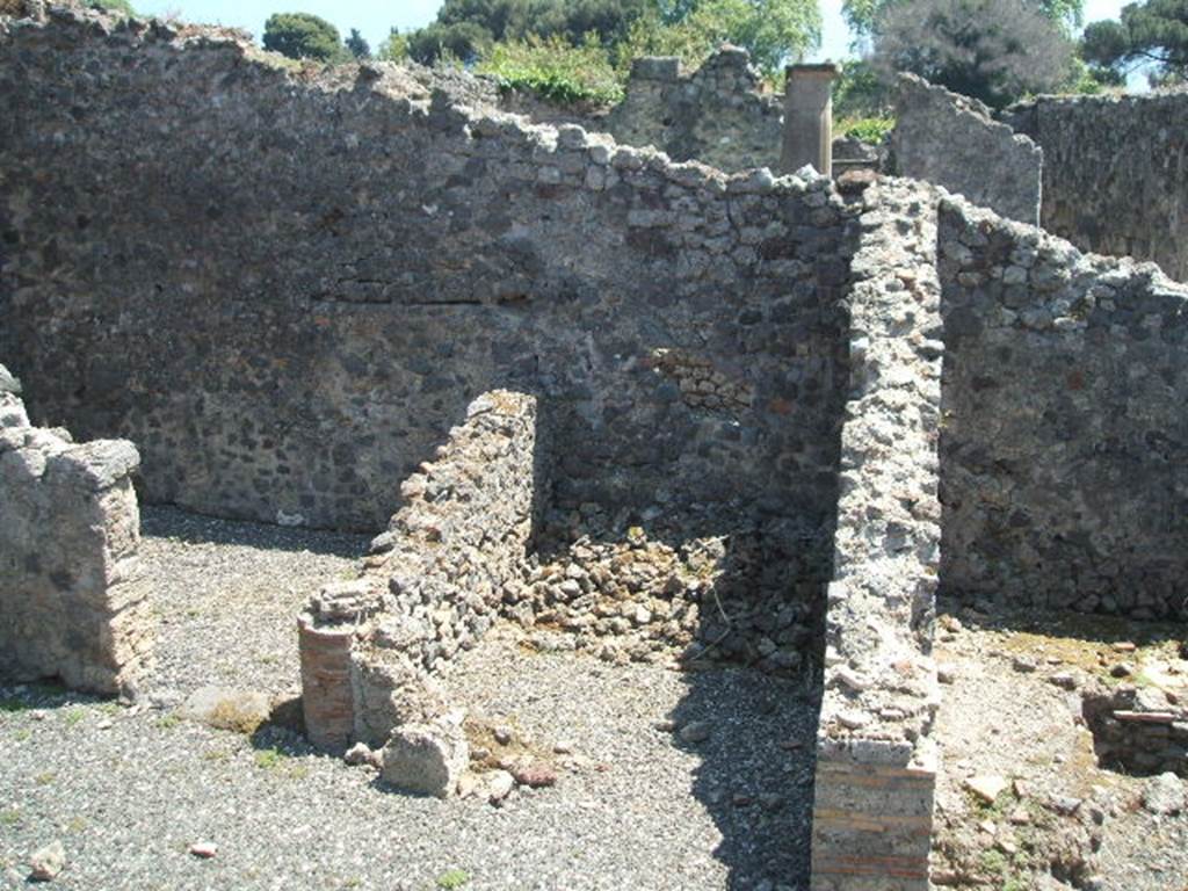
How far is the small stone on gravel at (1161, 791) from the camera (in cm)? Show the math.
Edge pixels: (1141, 795), (1187, 795)
True size ≈ 22.8 cm
Apparent size = 1187 − 1141 = 46 px
Focal length ≈ 1540 px
Distance from the camera = focal length × true size ÷ apparent size = 1540 × 22.8 ÷ 46 = 763.3 cm
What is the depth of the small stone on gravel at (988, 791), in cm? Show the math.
Edge pixels: (963, 784), (1007, 784)
True size ≈ 19.6 cm
Apparent size = 1007 − 963 = 44 px
Distance from the camera = focal length × true size ÷ apparent size = 1540 × 19.6 ÷ 44 = 686.0 cm
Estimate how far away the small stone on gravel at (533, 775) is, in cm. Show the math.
Edge pixels: (511, 774), (556, 777)
True size ≈ 21.9 cm
Apparent size = √((556 − 511)² + (777 − 774)²) = 45 px
Distance from the camera = focal length × true size ÷ apparent size = 1540 × 21.9 ÷ 45 = 749.5 cm
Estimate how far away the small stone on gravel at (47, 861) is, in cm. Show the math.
Edge pixels: (48, 843), (48, 881)
True size ≈ 16.3 cm
Apparent size = 881 − 843 = 38 px
Distance from the camera = focal length × true size ÷ apparent size = 1540 × 16.3 ÷ 38 = 660.6 cm
